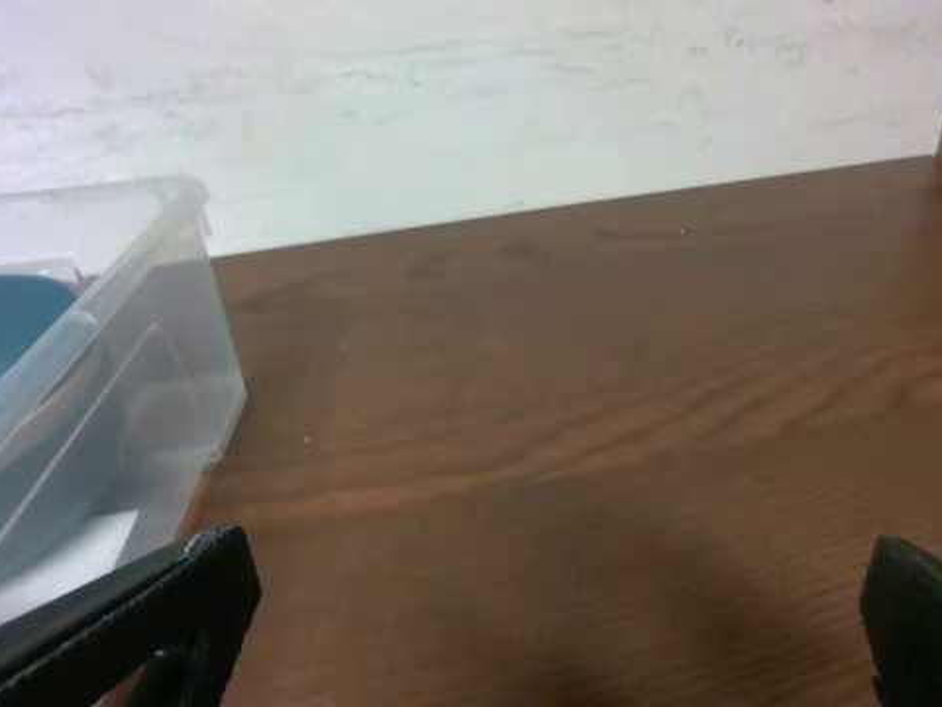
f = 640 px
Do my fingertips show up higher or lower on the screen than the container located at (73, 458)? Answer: Lower.
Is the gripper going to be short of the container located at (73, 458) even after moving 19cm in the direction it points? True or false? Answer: False.
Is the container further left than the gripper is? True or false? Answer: True.
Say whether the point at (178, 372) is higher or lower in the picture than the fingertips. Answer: Higher.
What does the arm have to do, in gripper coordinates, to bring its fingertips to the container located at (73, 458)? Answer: Left by 17.8cm; down by 6.3cm; forward by 12.4cm.
